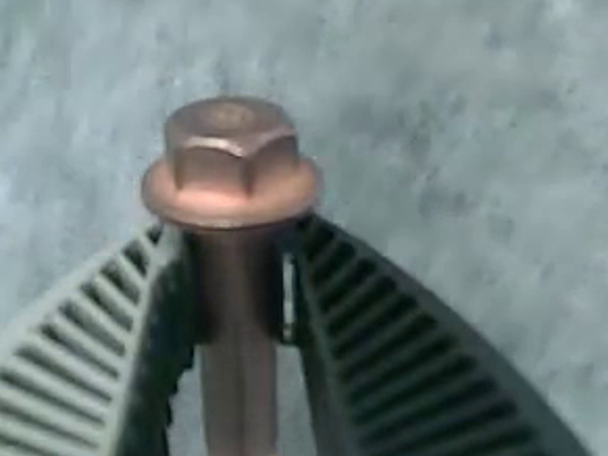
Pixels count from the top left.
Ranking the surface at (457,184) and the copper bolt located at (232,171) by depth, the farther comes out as the surface at (457,184).
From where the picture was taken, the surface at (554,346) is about 17.4cm away.
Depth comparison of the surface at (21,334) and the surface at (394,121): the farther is the surface at (394,121).
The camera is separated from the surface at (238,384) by 12.6cm.
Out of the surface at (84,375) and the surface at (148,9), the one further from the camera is the surface at (148,9).
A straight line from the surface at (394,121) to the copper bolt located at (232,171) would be 7.0cm long.
